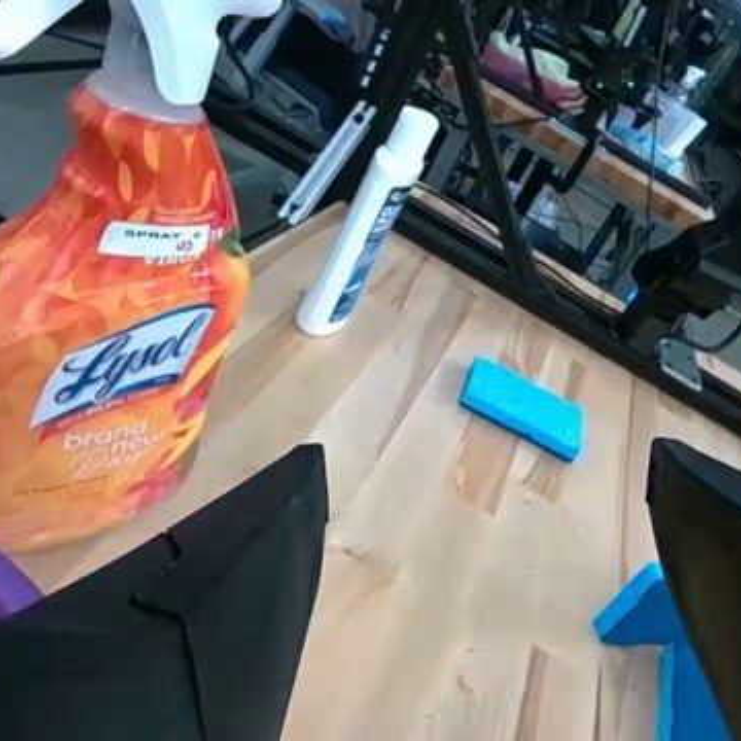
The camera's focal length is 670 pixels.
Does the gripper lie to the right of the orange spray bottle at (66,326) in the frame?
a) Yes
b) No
a) Yes

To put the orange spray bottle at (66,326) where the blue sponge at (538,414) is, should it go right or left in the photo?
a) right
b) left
a) right

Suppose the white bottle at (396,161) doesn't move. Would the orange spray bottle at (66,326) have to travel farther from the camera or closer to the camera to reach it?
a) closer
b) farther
b) farther

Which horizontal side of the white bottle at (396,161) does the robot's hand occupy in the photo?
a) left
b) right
b) right

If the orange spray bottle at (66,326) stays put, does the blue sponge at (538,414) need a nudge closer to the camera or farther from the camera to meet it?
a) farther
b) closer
b) closer

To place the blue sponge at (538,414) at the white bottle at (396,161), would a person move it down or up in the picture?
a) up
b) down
a) up

